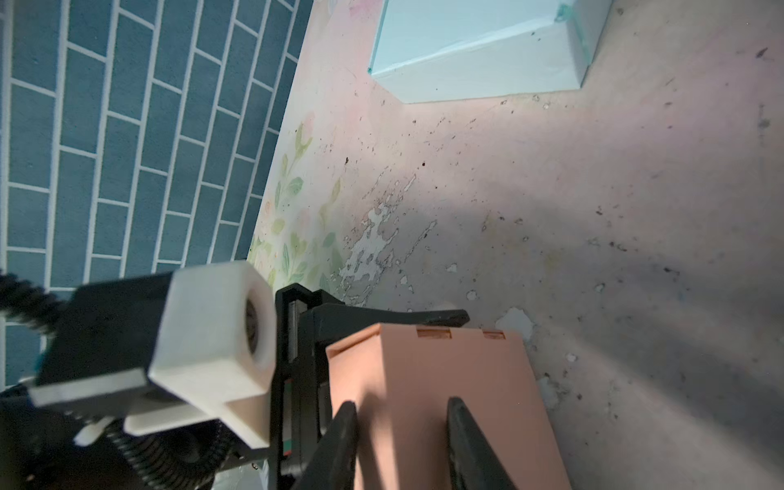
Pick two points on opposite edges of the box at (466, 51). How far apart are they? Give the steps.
True size ≈ 15.2 cm
Opposite edges: (373, 51), (595, 51)
Apparent size = 595 - 373 = 222 px
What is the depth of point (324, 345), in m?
0.143
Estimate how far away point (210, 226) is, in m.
0.542
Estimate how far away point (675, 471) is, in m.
0.112
